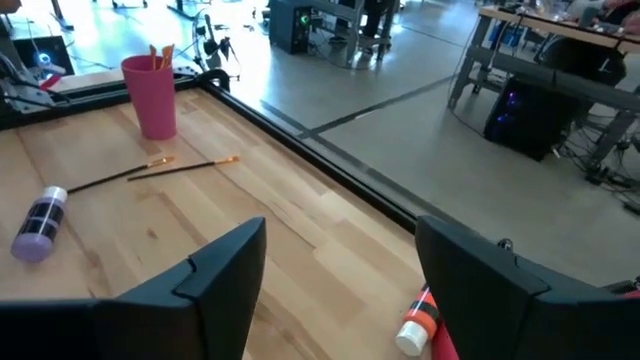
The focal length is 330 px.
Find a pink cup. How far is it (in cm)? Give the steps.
Pixel: (150, 83)
Edge pixels: (143, 55), (164, 139)
Apparent size = √((164 − 143)² + (139 − 55)²) = 87 px
Physical size ≈ 14.1 cm
Depth = focal length × physical size / apparent size = 330 × 14.1 / 87 = 53.5 cm
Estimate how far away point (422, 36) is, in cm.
463.0
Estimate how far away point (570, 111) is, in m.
2.113
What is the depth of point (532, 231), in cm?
176.4
